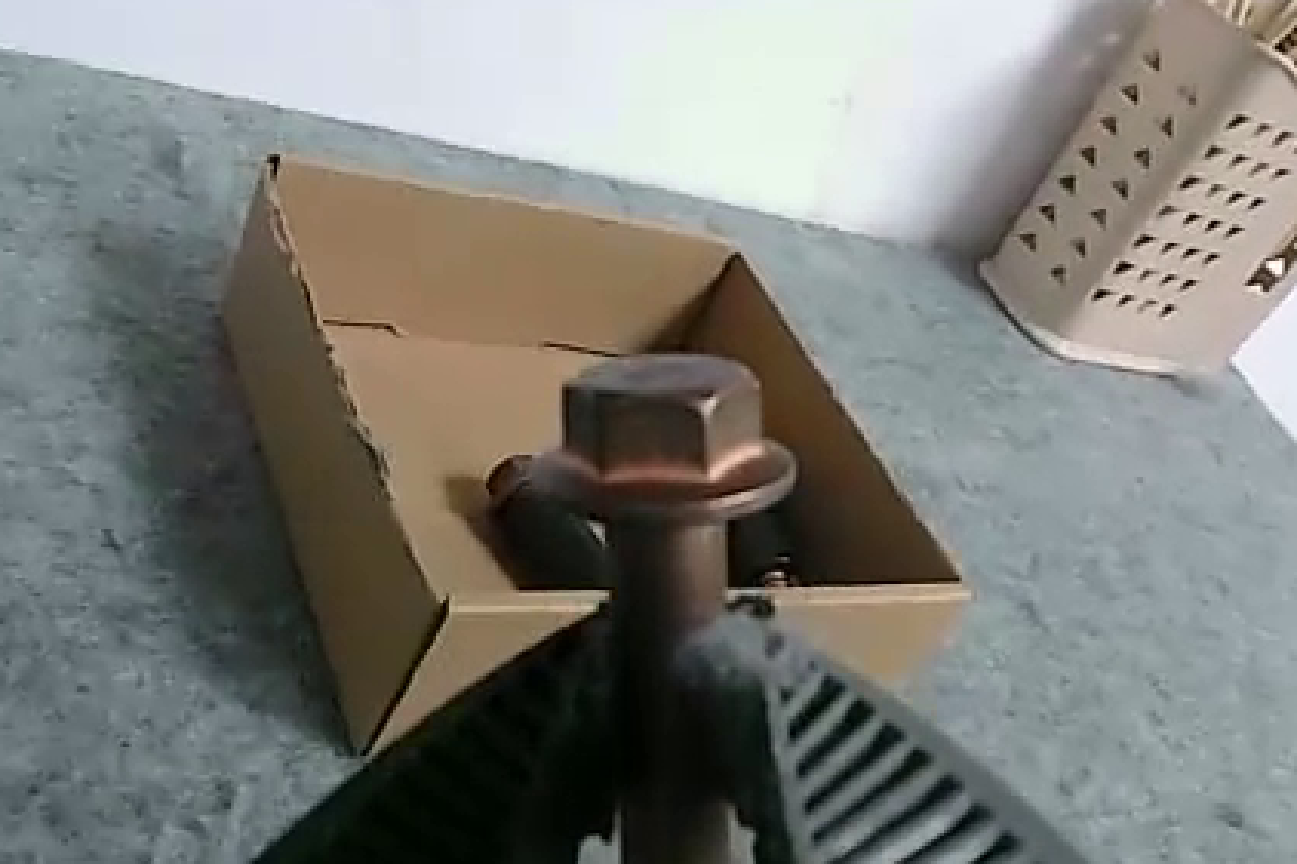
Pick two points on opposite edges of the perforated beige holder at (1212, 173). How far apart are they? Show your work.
True span ≈ 14.7 cm
Edge pixels: (1100, 360), (1294, 68)
Span in pixels = √((1294 − 1100)² + (360 − 68)²) = 351 px
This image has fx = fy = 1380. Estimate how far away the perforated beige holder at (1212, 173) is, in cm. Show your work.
Depth = focal length × true span / span in pixels = 1380 × 14.7 / 351 = 57.8 cm
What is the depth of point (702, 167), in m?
0.563
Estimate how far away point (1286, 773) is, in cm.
44.4
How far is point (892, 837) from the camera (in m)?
0.096
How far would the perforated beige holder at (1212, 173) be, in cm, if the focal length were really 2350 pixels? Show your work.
Depth = focal length × true span / span in pixels = 2350 × 14.7 / 351 = 98.4 cm
